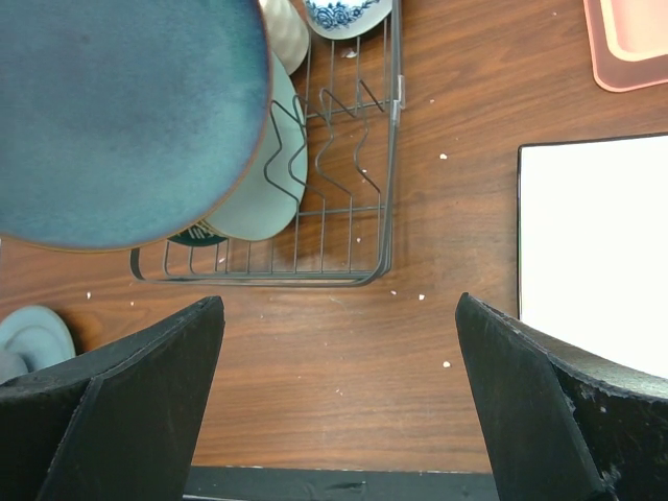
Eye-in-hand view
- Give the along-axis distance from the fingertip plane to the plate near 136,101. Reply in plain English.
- Projected onto the approach axis, the distance from the fingertips to the plate near 136,101 comes to 15.1 cm.
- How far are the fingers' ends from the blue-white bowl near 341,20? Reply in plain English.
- The blue-white bowl near 341,20 is located 37.4 cm from the end effector's fingertips.
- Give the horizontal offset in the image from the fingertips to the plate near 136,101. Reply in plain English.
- With respect to the gripper tips, the lateral displacement of the plate near 136,101 is 12.6 cm left.
